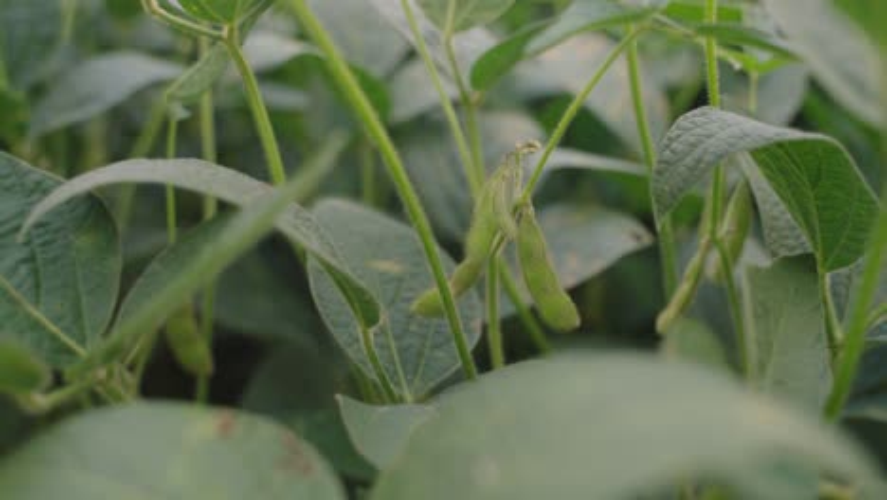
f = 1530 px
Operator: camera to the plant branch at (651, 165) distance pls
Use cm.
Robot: 61.8cm
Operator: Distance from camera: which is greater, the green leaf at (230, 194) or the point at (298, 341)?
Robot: The point at (298, 341)
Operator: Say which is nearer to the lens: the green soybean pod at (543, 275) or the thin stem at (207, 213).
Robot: The green soybean pod
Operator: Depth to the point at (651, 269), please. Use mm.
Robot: 881mm
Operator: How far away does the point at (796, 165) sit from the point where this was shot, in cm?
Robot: 54.7cm
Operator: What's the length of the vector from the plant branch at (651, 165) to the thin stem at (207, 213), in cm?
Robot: 21.4cm
